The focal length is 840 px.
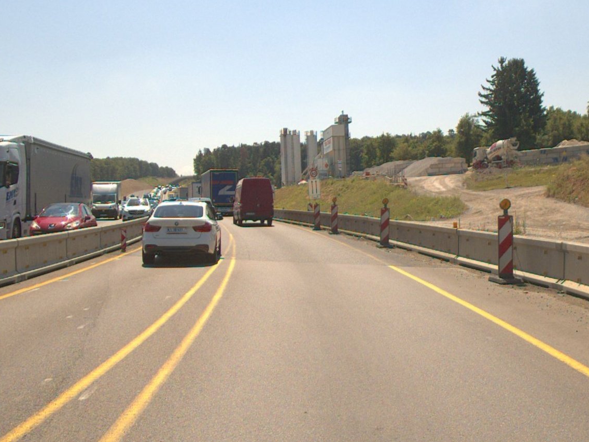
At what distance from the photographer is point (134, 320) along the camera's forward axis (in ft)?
36.9

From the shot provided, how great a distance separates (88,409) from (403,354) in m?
3.29

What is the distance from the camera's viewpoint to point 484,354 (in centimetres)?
828

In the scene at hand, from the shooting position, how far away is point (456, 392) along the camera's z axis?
21.7 feet

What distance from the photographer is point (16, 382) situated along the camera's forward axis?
24.6 ft

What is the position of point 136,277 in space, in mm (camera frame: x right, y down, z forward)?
(-3249, 1110, 17581)

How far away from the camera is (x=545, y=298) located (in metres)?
12.7

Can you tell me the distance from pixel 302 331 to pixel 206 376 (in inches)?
98.7

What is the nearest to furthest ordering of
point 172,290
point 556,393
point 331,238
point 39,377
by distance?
point 556,393 → point 39,377 → point 172,290 → point 331,238

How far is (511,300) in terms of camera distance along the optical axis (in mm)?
12559

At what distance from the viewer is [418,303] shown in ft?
40.9

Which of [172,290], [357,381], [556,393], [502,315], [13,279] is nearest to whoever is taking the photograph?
[556,393]

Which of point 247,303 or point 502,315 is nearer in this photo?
point 502,315

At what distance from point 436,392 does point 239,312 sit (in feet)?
17.8

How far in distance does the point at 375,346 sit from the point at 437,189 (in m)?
70.1

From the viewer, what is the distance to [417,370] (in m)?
7.62

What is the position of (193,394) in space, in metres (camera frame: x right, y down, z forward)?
(-0.80, 1.32, 6.78)

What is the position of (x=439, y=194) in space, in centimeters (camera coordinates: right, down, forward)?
(1299, -227, 7403)

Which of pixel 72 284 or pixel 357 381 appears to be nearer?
pixel 357 381

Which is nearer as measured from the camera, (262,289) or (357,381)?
(357,381)

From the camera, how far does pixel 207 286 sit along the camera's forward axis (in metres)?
15.4

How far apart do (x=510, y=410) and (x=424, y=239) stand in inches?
675

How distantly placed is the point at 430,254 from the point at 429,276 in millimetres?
6077
